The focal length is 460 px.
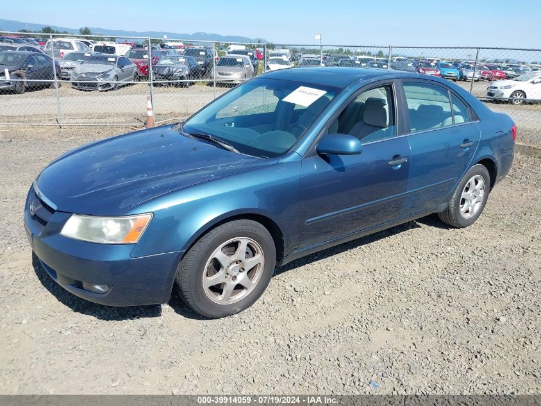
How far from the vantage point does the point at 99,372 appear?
2.74 m

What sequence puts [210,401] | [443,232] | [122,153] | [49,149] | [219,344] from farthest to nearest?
[49,149] → [443,232] → [122,153] → [219,344] → [210,401]

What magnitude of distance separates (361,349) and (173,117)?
9.79m

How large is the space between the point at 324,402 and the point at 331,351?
46 cm

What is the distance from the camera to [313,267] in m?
4.15

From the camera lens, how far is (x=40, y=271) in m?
3.81

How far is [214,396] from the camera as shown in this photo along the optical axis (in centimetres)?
264

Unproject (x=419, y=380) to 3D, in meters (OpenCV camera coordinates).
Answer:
(0.91, 1.09, 2.82)

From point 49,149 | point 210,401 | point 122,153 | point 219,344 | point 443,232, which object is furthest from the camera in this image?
point 49,149

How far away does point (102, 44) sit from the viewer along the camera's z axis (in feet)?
70.9

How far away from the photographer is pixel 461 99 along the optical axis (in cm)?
481

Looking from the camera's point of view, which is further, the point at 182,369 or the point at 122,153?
the point at 122,153

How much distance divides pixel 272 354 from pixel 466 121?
327 centimetres

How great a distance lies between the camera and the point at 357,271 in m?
4.11

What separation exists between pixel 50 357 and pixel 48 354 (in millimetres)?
37

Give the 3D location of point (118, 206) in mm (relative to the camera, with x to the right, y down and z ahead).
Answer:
(-943, 20, 2870)

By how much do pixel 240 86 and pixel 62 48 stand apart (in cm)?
2364

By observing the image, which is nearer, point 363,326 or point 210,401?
point 210,401

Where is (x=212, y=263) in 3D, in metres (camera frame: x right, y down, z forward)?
(-0.40, 0.42, 3.19)

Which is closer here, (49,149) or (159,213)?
(159,213)

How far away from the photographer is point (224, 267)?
320 centimetres

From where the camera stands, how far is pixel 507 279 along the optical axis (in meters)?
4.06

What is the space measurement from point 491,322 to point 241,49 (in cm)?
1426
